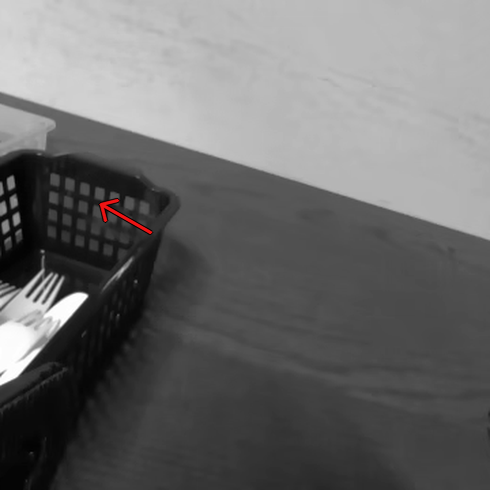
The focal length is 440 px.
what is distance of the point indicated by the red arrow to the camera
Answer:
33.5 cm
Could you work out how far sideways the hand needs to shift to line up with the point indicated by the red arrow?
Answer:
left by 13.8 cm
